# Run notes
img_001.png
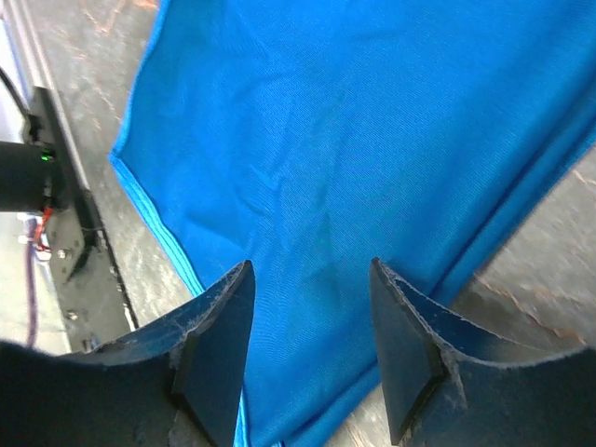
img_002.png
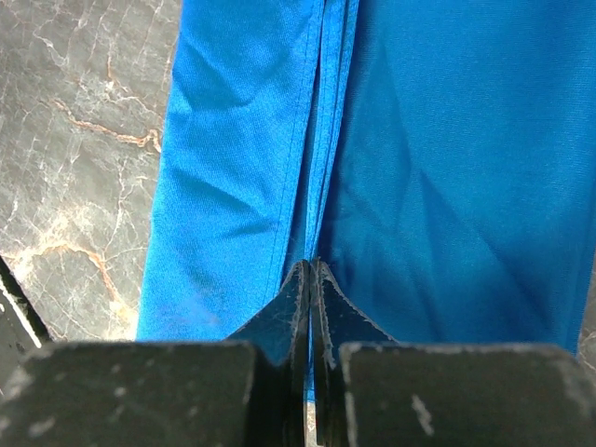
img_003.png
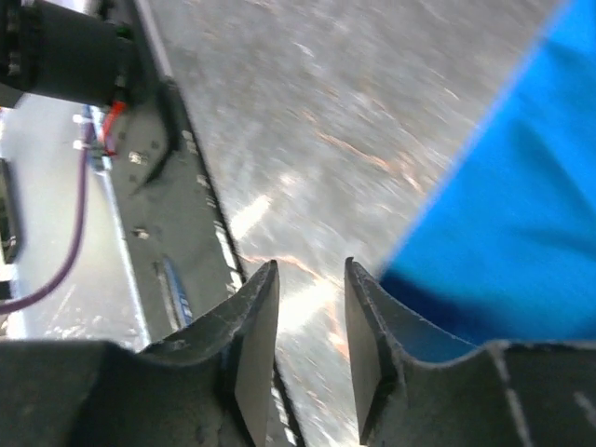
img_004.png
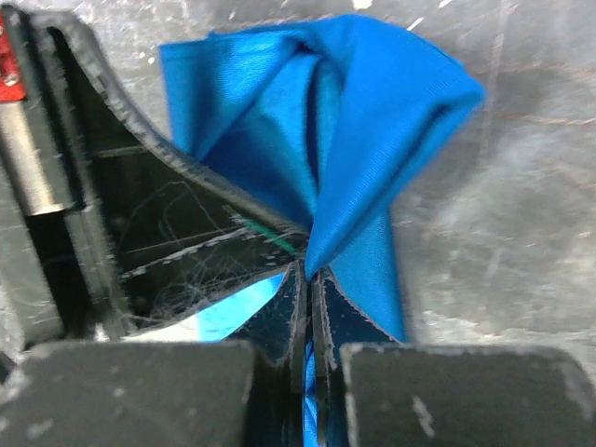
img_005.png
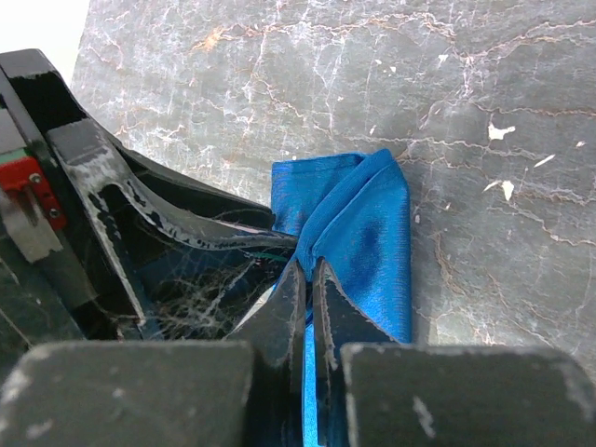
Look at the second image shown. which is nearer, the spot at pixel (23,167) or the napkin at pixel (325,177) The napkin at pixel (325,177), it seems.
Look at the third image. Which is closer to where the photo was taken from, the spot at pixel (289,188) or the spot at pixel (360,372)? That's the spot at pixel (360,372).
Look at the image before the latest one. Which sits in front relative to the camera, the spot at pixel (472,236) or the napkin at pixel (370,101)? The napkin at pixel (370,101).
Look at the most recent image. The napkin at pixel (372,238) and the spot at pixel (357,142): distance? ~0.060 m
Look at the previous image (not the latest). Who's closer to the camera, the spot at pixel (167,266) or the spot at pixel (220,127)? The spot at pixel (167,266) sits closer.
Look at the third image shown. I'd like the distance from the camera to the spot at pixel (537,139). Somewhere near 0.110 m.
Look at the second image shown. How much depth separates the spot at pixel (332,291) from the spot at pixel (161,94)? That's about 0.075 m.
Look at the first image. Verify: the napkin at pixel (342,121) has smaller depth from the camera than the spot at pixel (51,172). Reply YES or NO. YES
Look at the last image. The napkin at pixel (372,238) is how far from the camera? Around 0.183 m.
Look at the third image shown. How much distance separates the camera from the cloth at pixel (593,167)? It's roughly 0.101 m from the lens.
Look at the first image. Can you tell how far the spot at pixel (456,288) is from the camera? It's roughly 0.133 m from the lens.
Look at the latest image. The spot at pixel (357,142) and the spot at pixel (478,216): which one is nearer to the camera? the spot at pixel (478,216)
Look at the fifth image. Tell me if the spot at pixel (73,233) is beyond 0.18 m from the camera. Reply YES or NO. NO
